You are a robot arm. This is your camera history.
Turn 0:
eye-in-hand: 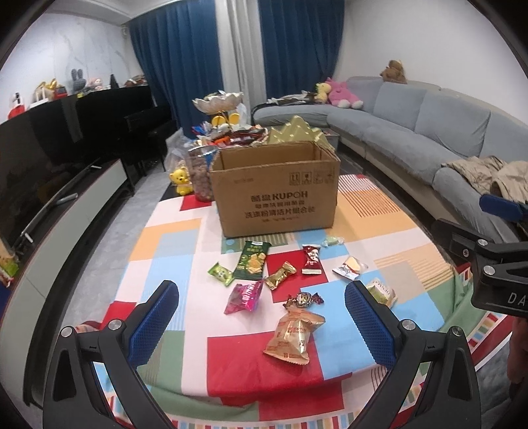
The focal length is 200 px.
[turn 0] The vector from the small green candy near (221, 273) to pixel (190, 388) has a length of 19.7 centimetres.
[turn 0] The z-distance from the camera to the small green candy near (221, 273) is 33.4 centimetres.
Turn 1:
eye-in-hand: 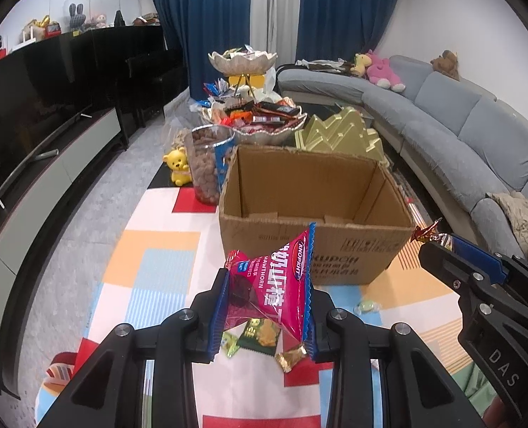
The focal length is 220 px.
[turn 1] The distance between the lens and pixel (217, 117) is 50.8 centimetres.
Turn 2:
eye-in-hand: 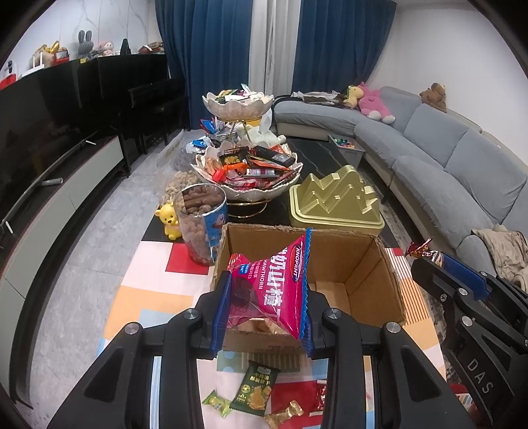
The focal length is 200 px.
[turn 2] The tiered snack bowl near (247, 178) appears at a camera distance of 45.8 centimetres.
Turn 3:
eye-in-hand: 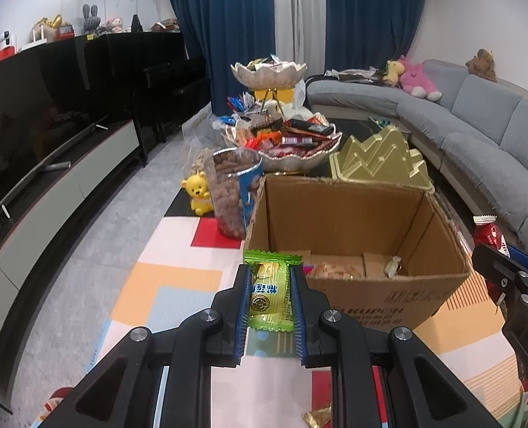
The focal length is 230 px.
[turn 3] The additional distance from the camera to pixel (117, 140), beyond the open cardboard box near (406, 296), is 104.0 centimetres.
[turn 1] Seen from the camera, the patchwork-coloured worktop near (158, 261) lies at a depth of 34.0 centimetres.
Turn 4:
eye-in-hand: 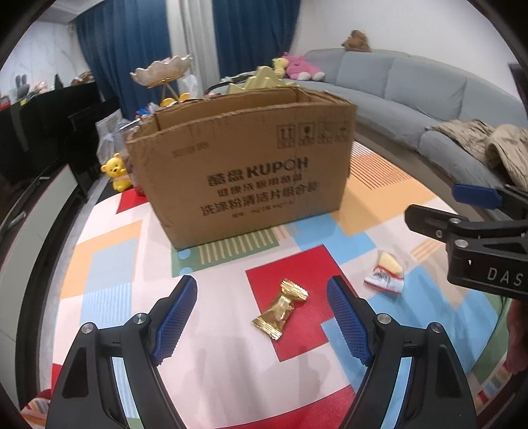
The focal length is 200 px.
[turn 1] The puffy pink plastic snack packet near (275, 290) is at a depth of 9.1 centimetres.
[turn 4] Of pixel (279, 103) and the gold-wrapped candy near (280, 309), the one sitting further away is pixel (279, 103).
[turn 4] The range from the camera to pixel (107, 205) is 35.1 centimetres.
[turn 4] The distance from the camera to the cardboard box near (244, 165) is 18.5 centimetres.
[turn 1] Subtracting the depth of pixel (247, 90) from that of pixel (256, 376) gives -58.6 centimetres.
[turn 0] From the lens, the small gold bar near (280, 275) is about 32.3 centimetres away.
